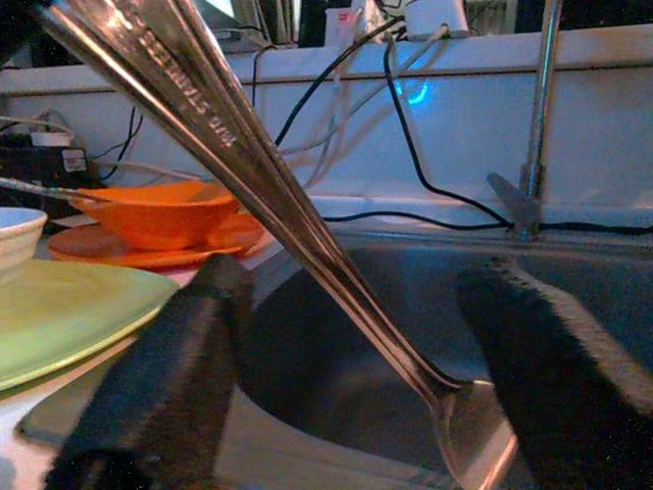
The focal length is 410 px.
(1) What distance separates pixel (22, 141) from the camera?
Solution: ~24.5 in
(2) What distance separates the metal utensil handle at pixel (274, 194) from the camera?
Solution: ~3.3 in
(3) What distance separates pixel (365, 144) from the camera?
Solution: ~21.9 in
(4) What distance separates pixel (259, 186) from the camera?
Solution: ~3.2 in
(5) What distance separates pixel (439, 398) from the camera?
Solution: ~4.8 in
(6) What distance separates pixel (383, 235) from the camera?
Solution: ~19.6 in
